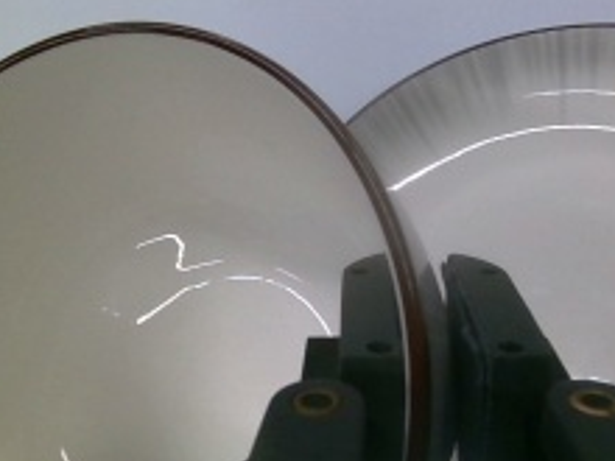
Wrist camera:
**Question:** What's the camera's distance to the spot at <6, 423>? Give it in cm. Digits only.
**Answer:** 16.9

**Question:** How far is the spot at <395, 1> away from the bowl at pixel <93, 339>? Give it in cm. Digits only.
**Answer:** 20.6

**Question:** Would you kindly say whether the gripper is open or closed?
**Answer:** Mostly closed, with a rim between its fingers

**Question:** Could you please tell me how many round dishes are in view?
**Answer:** Two

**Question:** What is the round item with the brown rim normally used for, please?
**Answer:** Holding or serving food

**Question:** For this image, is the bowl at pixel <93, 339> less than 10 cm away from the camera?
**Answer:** No.

